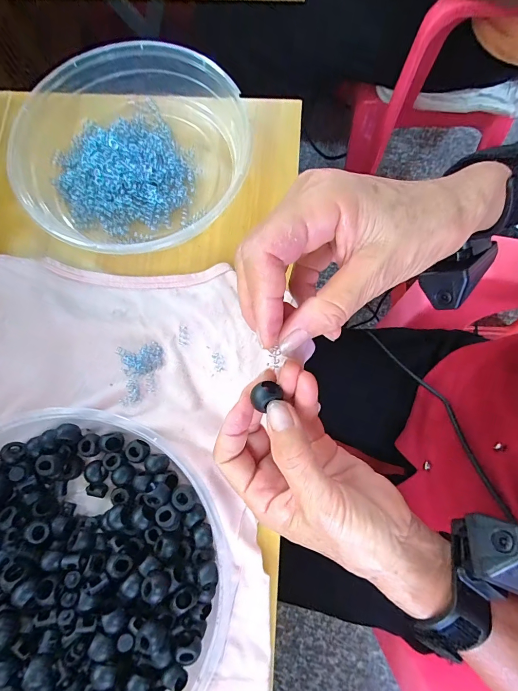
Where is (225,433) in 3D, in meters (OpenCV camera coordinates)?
(-0.019, 0.051, 0.197)

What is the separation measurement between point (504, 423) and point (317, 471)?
0.649 feet

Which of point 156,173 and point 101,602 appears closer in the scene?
point 101,602

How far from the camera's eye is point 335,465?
20.9 centimetres

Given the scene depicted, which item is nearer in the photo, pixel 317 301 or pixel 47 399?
pixel 317 301

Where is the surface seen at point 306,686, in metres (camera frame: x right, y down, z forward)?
(0.098, 0.689, 0.645)

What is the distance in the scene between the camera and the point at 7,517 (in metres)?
0.250

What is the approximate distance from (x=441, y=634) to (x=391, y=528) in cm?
7.2

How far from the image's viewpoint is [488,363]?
30.8 centimetres

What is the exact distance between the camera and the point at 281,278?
160 mm

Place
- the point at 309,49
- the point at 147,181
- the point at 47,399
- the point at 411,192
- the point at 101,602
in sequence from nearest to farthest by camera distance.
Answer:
1. the point at 411,192
2. the point at 101,602
3. the point at 47,399
4. the point at 147,181
5. the point at 309,49

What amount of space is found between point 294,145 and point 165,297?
19.4cm

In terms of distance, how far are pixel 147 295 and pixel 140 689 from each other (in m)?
0.281

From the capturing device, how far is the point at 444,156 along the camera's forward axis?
0.944 meters

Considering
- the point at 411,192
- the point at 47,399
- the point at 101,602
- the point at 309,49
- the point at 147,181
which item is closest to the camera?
the point at 411,192

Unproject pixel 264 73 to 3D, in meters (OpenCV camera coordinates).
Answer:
(0.012, -0.441, 0.585)

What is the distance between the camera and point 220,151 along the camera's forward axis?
1.124 ft

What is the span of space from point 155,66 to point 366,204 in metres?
0.302

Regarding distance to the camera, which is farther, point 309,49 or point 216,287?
point 309,49

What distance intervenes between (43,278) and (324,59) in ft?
1.783

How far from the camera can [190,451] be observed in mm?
272

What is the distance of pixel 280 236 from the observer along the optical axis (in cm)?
15.2

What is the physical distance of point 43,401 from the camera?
0.944ft
